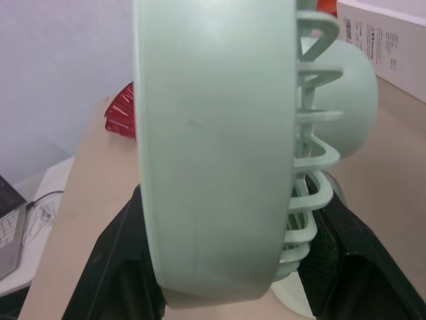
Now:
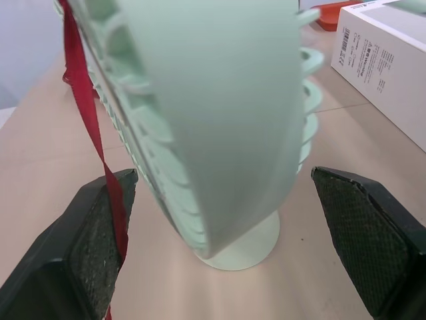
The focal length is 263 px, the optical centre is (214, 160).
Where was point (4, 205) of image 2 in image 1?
[88, 244]
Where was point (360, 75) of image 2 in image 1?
[371, 58]
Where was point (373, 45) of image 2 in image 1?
[375, 29]
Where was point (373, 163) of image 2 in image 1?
[400, 141]
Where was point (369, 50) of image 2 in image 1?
[373, 34]
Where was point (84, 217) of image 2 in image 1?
on the gripper
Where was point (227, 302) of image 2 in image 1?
[290, 290]
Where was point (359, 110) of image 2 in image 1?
[377, 92]
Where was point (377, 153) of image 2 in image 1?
[403, 130]
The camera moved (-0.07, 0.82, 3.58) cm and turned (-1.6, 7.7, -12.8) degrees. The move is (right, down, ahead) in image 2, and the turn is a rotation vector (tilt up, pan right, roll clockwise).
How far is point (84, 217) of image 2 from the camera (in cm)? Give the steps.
Same point in image 1: it moves with the camera, so can't triangulate
Depth ≈ 6.2 cm
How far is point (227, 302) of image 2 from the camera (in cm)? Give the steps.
Same point in image 1: (290, 290)
Lens distortion: small
Corrected for the turn = (290, 290) rotated by (1.6, -7.7, 12.8) degrees = (224, 288)
Shift in y = 288 - 302 = -14 px
Pixels from centre = 288 - 160 = 128 px
Depth = (focal length * move down - pixels from centre * move ahead) / shift = (263 * 0.82 - 128 * 3.58) / (-14) = (215.66 - 458.24) / (-14) = -242.58 / (-14) = 17.3 cm
